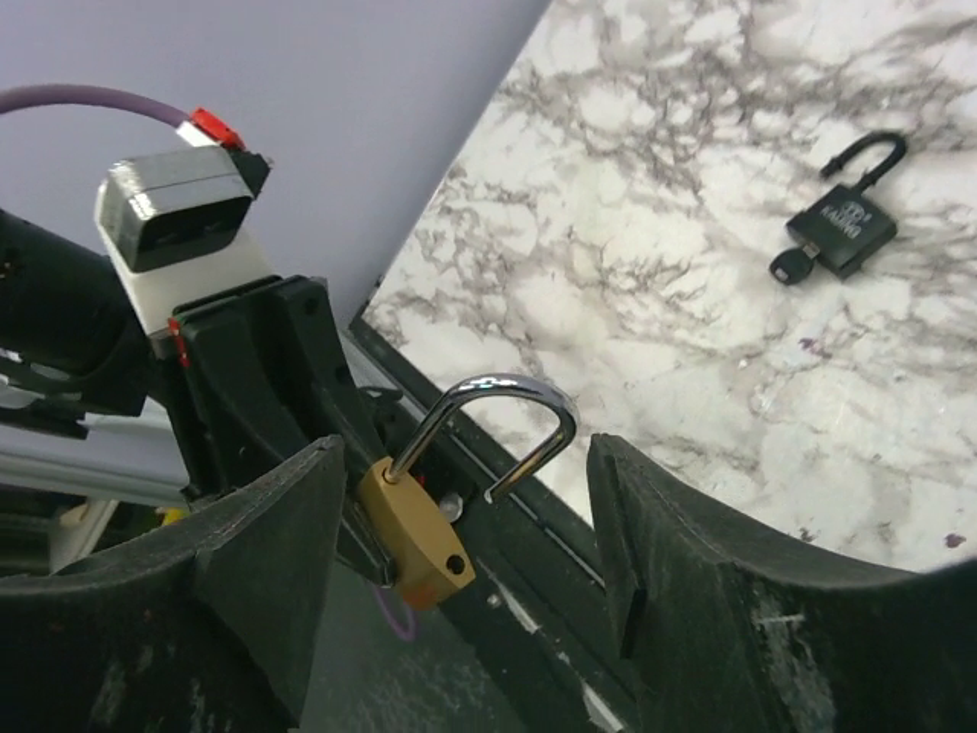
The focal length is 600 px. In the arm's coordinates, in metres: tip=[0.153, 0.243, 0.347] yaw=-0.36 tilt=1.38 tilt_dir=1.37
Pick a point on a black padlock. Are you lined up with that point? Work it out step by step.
Black padlock: at (843, 229)
Spot straight below the gripper: (812, 575)
Gap right in the image ≈ 0.077 m
Gap up in the image ≈ 0.218 m
Image right, in the arm's axes = (cos(yaw), sin(yaw)) = (cos(-0.36), sin(-0.36)) = (0.936, -0.352)
Image up, in the arm's axes = (-sin(yaw), cos(yaw)) = (0.352, 0.936)
Move = gap right · image right + gap up · image up = 0.077 · (0.936, -0.352) + 0.218 · (0.352, 0.936) = (0.149, 0.177) m
New position = tip + move = (0.153, 0.243) + (0.149, 0.177) = (0.302, 0.420) m
Distance to move = √(0.149² + 0.177²) = 0.231 m
Lined up (within 0.02 m)? 0.231 ≥ 0.02, so no
